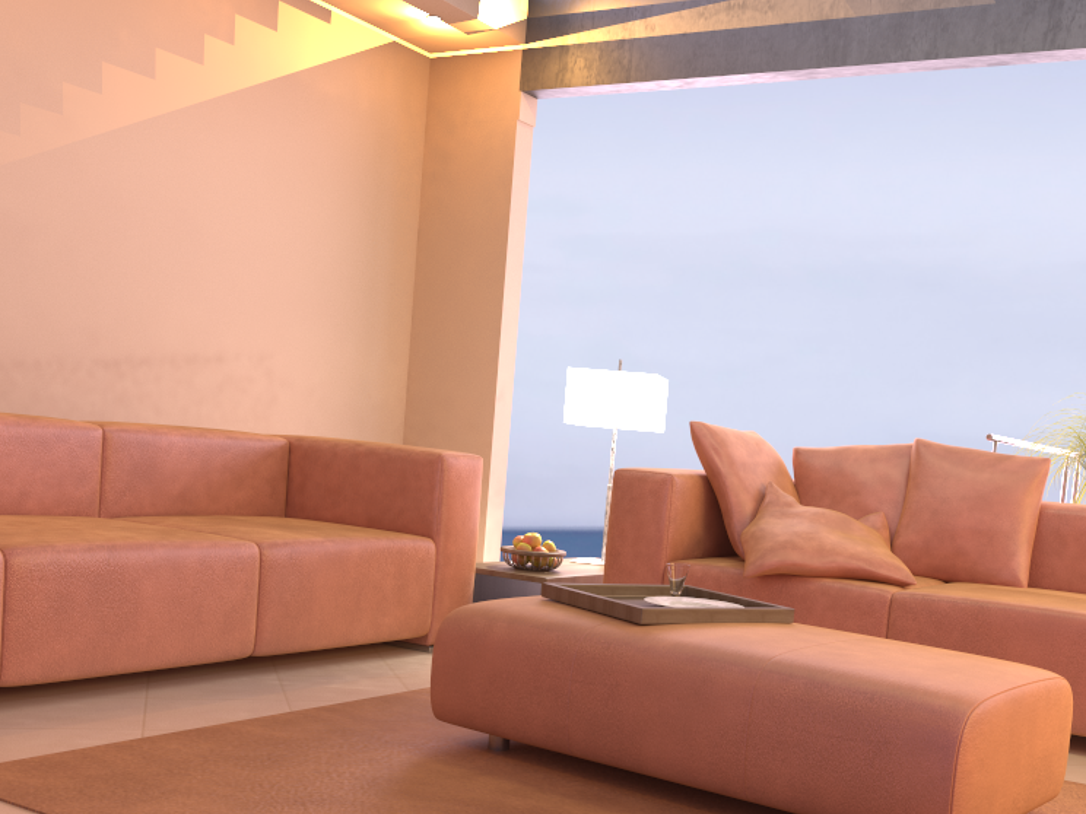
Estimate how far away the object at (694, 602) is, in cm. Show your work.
Edges: (644, 600), (744, 605)
Actual size ≈ 23.5 cm
Size in the image = sqrt((744 - 644)^2 + (605 - 600)^2) = 100 px
Focal length ≈ 1290 px
Depth = focal length * actual size / size in the image = 1290 * 23.5 / 100 = 303.1 cm
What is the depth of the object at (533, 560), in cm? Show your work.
Edges: (500, 556), (562, 562)
Actual size ≈ 22.3 cm
Size in the image = sqrt((562 - 500)^2 + (562 - 556)^2) = 62 px
Depth = focal length * actual size / size in the image = 1290 * 22.3 / 62 = 464.0 cm
